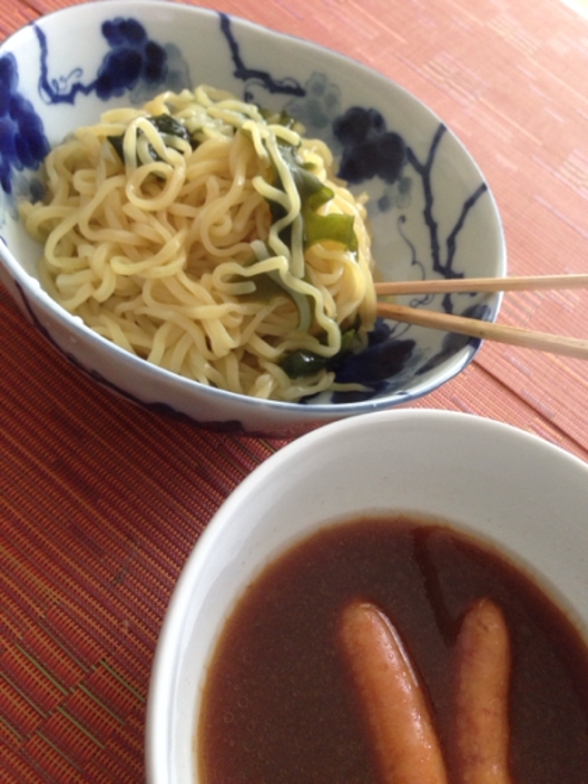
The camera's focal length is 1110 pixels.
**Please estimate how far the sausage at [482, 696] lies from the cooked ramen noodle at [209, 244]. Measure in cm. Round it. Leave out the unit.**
20

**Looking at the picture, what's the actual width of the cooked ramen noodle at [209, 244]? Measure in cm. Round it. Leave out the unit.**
14

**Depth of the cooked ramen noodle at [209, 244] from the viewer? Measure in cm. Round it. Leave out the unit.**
42

